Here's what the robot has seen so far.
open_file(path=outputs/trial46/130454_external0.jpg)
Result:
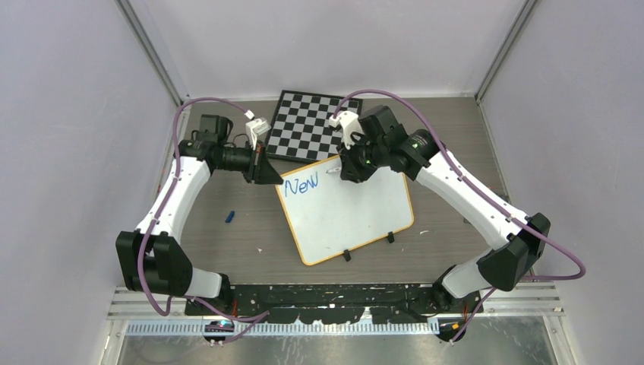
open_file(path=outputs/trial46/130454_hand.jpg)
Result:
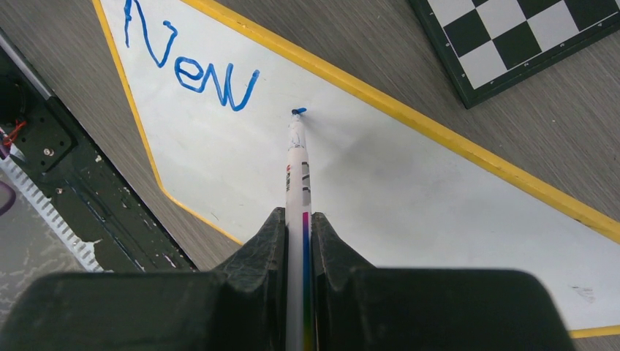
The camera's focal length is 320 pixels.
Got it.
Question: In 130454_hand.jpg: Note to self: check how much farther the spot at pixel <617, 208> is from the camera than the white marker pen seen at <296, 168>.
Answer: 202 mm

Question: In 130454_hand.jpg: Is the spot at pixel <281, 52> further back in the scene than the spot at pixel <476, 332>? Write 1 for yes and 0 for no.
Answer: 1

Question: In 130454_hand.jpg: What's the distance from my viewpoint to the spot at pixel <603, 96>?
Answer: 326 mm

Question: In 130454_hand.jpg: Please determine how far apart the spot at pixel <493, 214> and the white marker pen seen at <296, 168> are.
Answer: 97 mm

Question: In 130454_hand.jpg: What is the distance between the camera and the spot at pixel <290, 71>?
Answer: 151 mm

